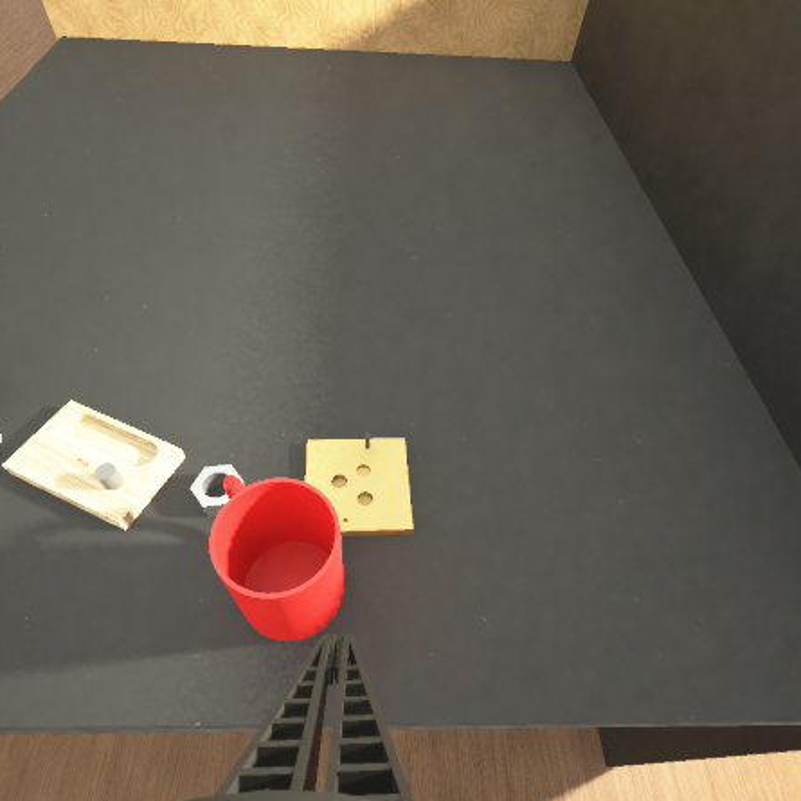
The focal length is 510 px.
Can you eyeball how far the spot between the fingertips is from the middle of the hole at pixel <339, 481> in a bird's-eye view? 19cm
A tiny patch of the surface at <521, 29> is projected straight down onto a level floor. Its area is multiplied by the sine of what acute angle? 0°
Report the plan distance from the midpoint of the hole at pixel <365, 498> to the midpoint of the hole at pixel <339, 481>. 3cm
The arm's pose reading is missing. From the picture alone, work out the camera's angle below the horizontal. 51°
